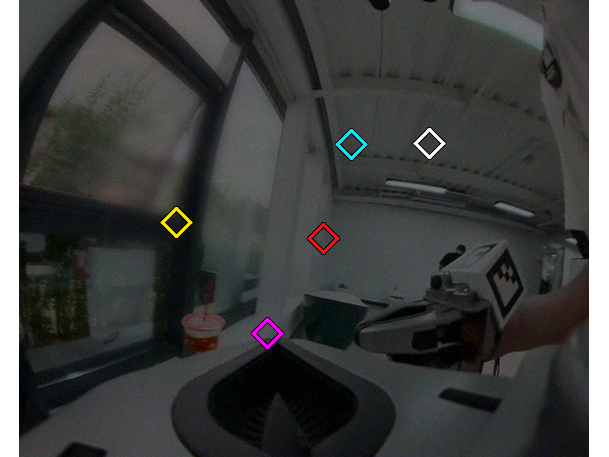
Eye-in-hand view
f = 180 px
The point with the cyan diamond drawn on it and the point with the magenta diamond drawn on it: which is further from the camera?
The point with the cyan diamond drawn on it
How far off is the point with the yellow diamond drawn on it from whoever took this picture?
68 centimeters
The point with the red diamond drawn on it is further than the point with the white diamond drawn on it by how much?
125 centimeters
